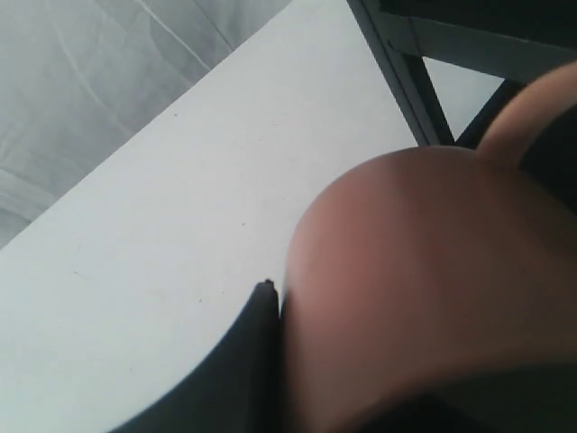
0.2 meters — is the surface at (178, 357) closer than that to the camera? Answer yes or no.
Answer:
no
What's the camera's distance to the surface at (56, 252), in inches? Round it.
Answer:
22 inches
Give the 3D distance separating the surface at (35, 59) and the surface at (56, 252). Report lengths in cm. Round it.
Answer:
26 centimeters
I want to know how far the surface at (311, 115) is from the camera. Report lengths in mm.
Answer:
458 millimeters
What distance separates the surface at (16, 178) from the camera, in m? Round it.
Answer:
0.67 meters
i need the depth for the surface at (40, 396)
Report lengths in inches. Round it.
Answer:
17 inches
